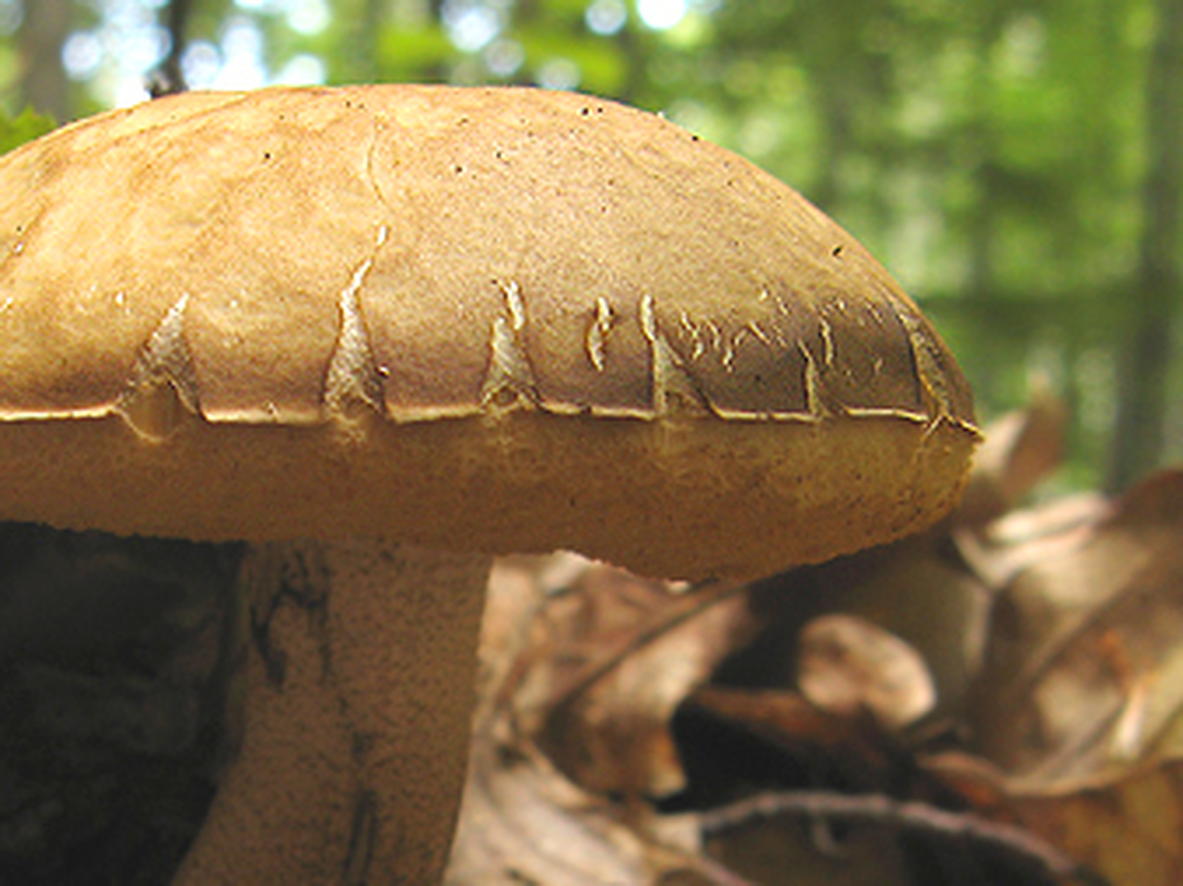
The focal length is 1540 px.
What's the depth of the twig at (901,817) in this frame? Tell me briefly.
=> It's 180 mm away.
